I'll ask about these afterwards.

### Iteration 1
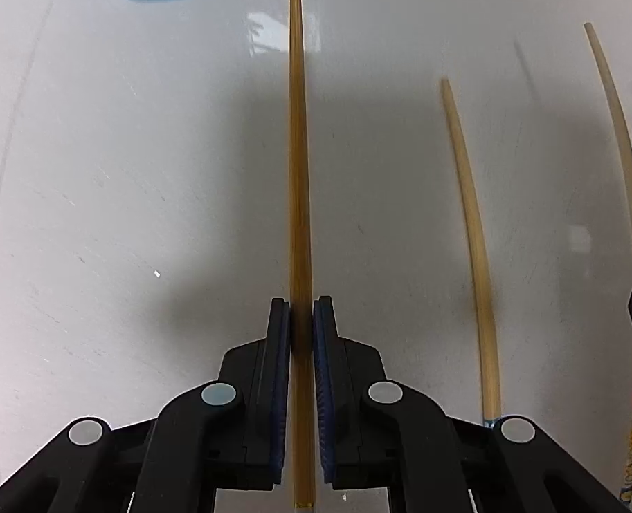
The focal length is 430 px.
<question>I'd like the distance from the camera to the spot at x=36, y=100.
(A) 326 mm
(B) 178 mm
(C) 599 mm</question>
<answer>(B)</answer>
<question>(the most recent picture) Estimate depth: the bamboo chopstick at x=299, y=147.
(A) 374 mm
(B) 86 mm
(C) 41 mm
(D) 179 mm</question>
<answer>(D)</answer>

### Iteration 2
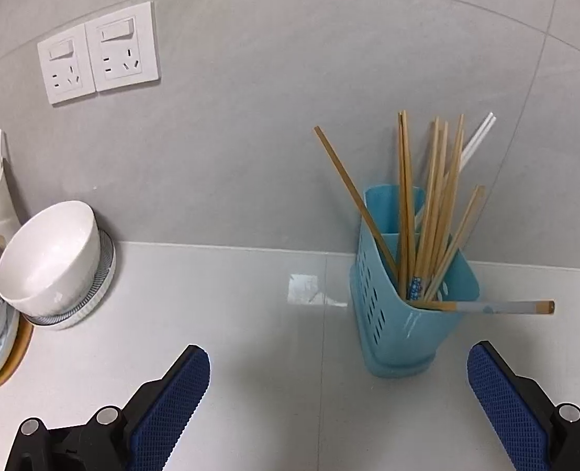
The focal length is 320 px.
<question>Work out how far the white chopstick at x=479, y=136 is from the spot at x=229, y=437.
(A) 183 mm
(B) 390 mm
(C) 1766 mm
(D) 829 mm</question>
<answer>(B)</answer>
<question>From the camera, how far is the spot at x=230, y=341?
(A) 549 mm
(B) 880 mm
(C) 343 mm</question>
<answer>(C)</answer>
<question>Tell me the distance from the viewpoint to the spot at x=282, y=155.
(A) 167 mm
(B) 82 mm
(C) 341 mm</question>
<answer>(C)</answer>
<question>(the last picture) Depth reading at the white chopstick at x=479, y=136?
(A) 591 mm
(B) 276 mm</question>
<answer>(B)</answer>
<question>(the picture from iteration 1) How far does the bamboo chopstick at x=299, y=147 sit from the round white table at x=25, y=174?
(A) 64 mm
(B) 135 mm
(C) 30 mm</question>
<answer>(B)</answer>
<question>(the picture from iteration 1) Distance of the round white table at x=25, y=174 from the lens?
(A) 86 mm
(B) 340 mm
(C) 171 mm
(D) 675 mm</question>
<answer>(C)</answer>
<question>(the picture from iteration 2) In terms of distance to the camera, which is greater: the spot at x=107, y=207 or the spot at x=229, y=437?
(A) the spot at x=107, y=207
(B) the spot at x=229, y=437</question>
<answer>(A)</answer>
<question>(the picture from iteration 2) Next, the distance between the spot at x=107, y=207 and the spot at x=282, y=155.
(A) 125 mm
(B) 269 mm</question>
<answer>(B)</answer>
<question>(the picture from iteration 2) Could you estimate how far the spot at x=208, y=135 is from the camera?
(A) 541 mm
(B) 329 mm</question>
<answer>(B)</answer>
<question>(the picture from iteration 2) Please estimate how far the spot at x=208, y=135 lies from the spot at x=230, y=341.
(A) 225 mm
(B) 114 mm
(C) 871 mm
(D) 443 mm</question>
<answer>(A)</answer>
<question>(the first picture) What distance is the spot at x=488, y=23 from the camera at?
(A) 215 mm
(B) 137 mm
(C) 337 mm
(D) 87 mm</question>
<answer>(A)</answer>
